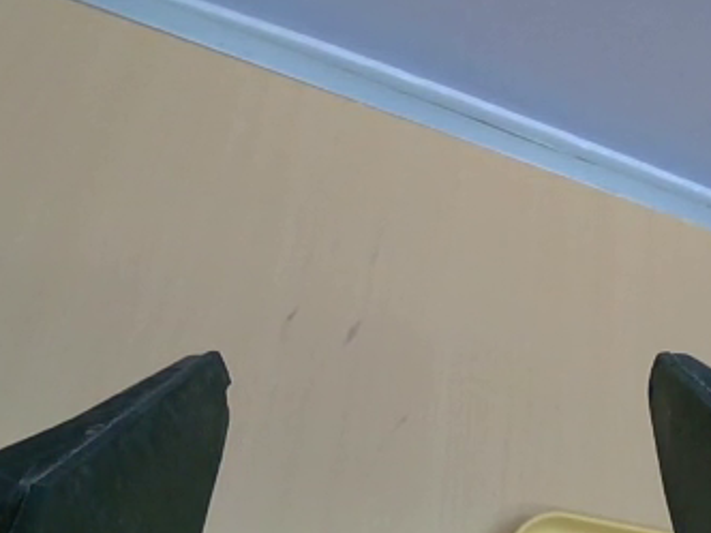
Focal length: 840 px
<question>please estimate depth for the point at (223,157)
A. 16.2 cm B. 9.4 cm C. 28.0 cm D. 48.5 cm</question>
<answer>D</answer>
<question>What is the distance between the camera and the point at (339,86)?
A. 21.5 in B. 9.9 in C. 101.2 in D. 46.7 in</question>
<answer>A</answer>
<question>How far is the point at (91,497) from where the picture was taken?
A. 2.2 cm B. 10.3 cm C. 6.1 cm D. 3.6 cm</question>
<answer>B</answer>
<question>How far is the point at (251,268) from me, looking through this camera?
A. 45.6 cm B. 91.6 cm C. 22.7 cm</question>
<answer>A</answer>
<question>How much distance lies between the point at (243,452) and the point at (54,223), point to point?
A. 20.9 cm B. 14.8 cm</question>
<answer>B</answer>
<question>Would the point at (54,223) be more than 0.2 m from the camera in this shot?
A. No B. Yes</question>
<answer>B</answer>
